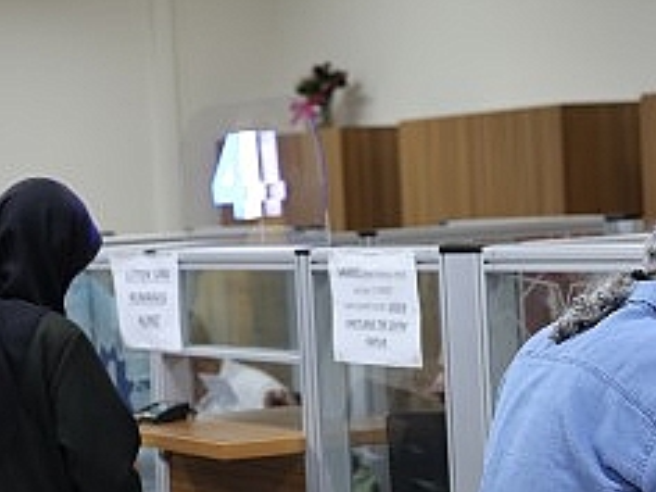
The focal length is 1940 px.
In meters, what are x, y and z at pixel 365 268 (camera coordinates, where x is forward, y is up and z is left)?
(3.22, -0.04, -0.06)

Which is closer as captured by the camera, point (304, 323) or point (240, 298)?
point (304, 323)

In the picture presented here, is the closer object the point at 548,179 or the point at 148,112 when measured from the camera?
the point at 548,179

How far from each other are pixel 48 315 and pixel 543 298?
30.9 inches

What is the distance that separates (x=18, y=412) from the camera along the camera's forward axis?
305 cm

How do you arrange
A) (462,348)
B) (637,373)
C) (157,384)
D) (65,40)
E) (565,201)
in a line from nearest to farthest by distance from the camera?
(637,373), (462,348), (157,384), (565,201), (65,40)

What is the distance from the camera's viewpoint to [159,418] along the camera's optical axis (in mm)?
3731

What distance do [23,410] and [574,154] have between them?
4233mm

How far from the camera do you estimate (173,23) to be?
982cm

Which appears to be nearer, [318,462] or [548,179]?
[318,462]

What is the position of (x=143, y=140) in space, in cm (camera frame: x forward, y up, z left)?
(977, 53, 93)

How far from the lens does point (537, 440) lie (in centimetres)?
208

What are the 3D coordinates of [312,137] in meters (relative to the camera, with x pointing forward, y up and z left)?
(4.54, 0.25, 0.04)

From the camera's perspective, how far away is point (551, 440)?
6.78ft

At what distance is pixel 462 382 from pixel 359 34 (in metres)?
6.51

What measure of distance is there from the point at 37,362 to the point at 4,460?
0.16 m

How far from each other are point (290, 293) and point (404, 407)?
0.38 metres

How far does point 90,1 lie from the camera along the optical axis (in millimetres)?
9644

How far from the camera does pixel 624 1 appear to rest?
25.4 feet

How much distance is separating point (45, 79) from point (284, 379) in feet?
18.3

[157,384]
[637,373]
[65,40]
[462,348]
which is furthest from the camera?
[65,40]

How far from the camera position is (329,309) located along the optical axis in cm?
343

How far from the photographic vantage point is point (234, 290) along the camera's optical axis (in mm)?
4147
